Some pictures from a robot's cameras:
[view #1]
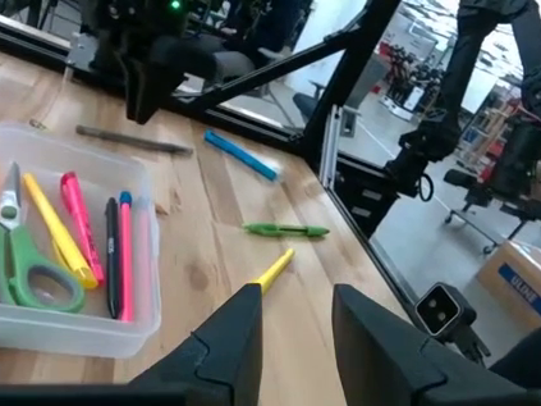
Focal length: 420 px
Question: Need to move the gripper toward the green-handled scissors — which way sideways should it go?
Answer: Left.

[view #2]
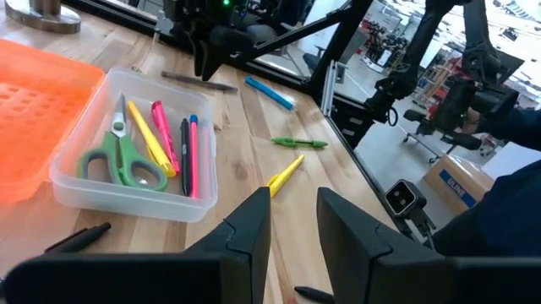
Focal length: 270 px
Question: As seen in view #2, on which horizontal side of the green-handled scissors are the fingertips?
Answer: Right.

